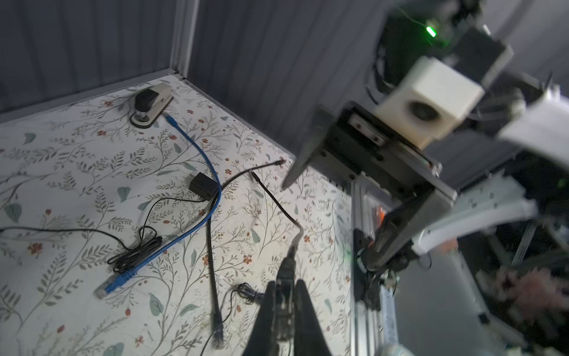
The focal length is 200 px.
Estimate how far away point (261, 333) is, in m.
0.064
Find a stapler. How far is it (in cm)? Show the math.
Pixel: (153, 99)
Edges: (137, 94), (160, 112)
Span in the image = √((160 - 137)² + (112 - 94)²) = 29 px
True span ≈ 6.8 cm
Depth = focal length · true span / span in the image = 200 · 6.8 / 29 = 46.9 cm
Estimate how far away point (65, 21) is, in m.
0.364
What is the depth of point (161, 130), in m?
0.476
